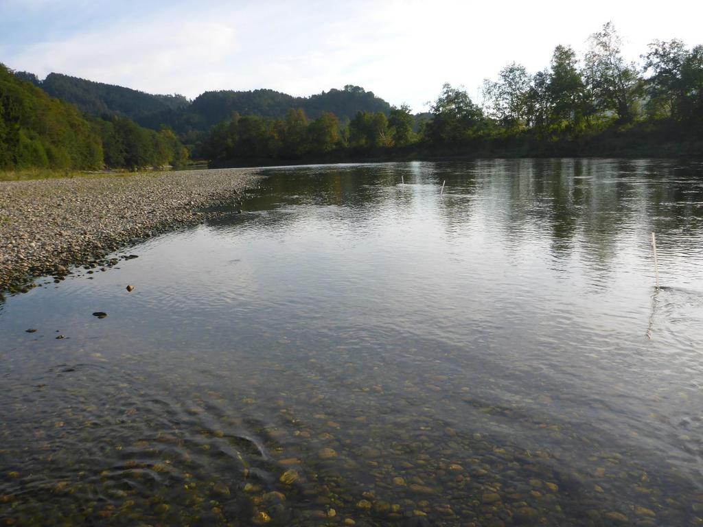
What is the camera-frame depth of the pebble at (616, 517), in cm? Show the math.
Edges: (605, 518), (627, 518)
True span parallel to the image plane ~ 25.4 cm
Span in pixels = 627 - 605 = 22 px
Focal length ~ 490 px
Distance from the camera = focal length * true span / span in pixels = 490 * 25.4 / 22 = 565.7 cm
